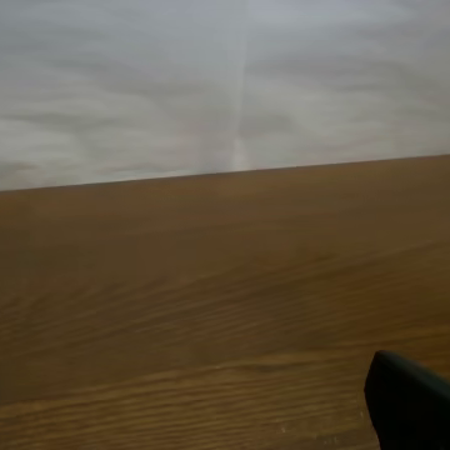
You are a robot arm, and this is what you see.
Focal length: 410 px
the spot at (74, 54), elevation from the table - 7.5 inches
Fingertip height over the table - 7.0 inches
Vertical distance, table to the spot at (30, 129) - 3.6 inches
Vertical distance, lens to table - 10.1 inches
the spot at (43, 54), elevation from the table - 7.5 inches
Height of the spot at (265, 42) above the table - 7.9 inches
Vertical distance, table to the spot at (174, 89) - 5.5 inches
